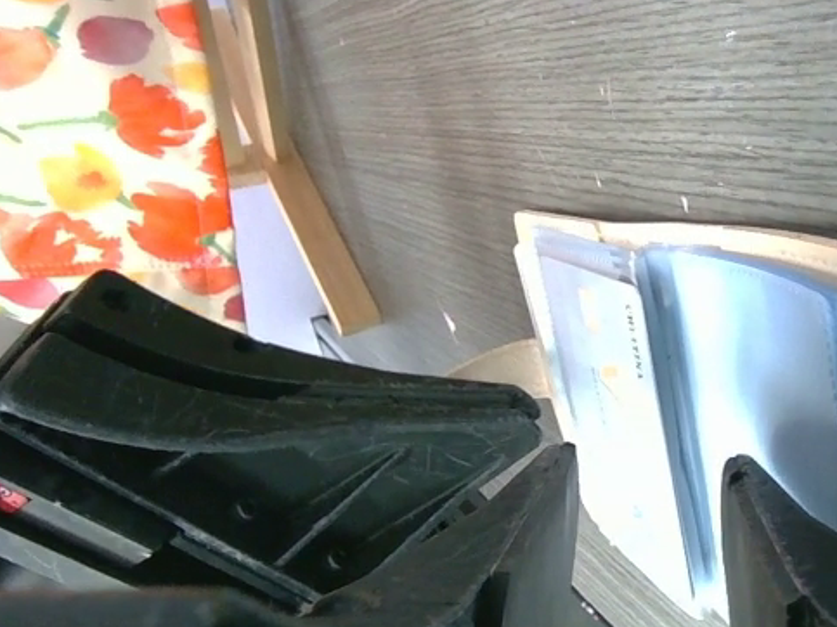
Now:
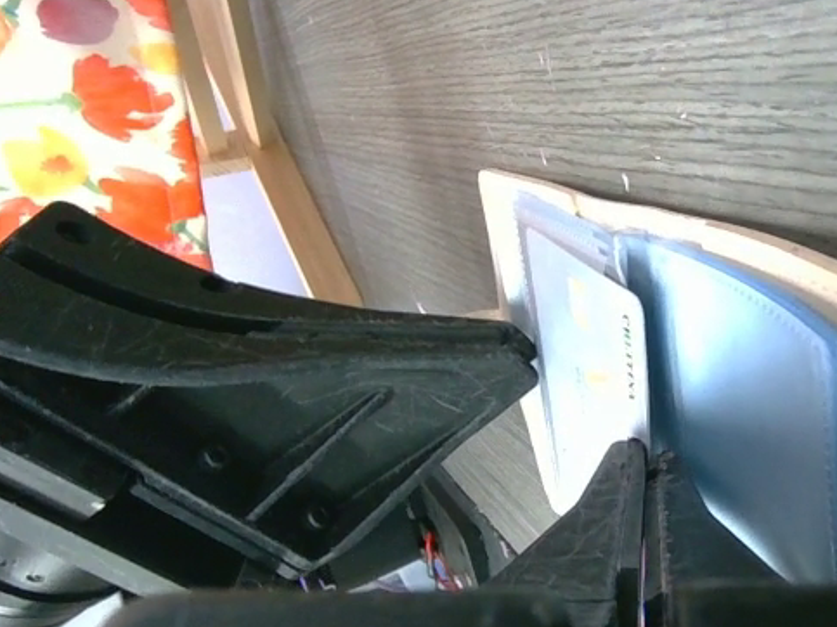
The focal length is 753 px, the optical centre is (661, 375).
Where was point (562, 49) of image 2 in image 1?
[625, 83]
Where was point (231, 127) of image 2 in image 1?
[247, 141]
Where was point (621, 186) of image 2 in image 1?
[679, 207]
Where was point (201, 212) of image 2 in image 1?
[230, 225]
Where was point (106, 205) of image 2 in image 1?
[138, 219]
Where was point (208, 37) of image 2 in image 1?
[230, 55]
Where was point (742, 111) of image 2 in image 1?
[808, 146]
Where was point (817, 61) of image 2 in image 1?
out of view
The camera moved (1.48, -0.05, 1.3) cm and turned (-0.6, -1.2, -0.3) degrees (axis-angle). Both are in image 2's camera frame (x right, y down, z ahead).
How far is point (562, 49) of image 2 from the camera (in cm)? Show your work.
In image 1: (625, 83)
Lens distortion: small
With the camera's turn undone = (625, 83) rotated by (0.6, 1.2, 0.3) degrees = (642, 74)
Shift in x = 642 - 562 = 80 px
Pixels from centre = 642 - 661 = -19 px
Depth = (focal length × move right - pixels from centre × move ahead) / shift = (753 × 1.48 - (-19) × 1.3) / 80 = (1114.44 - (-24.7)) / 80 = 1139.14 / 80 = 14.2 cm
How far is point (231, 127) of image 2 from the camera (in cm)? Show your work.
In image 1: (247, 141)
Lens distortion: small
With the camera's turn undone = (247, 141) rotated by (0.6, 1.2, 0.3) degrees = (267, 133)
Shift in x = 267 - 231 = 36 px
Pixels from centre = 267 - 661 = -394 px
Depth = (focal length × move right - pixels from centre × move ahead) / shift = (753 × 1.48 - (-394) × 1.3) / 36 = (1114.44 - (-512.2)) / 36 = 1626.64 / 36 = 45.2 cm
